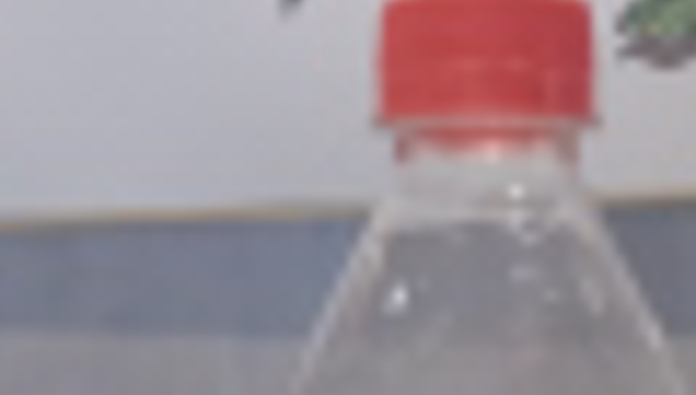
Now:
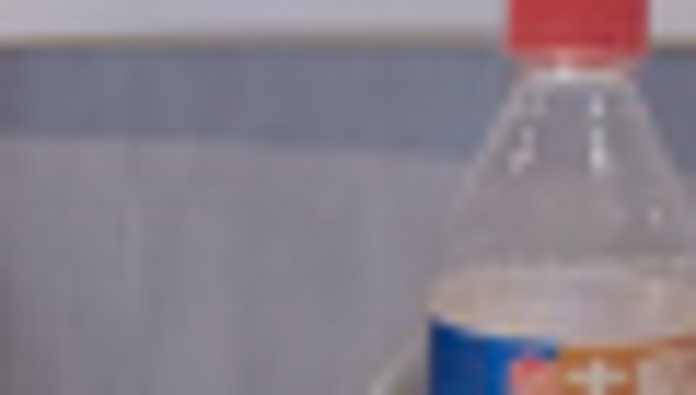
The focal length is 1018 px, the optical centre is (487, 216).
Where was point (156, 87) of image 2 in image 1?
out of view
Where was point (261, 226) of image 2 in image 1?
out of view
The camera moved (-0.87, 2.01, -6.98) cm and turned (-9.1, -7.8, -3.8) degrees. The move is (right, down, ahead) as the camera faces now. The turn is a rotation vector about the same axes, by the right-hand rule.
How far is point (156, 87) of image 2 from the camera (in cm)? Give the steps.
Same point in image 1: out of view, so can't triangulate
Depth by eye ≈ 155.2 cm
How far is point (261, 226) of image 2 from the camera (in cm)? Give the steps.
Same point in image 1: out of view, so can't triangulate
Depth by eye ≈ 153.8 cm
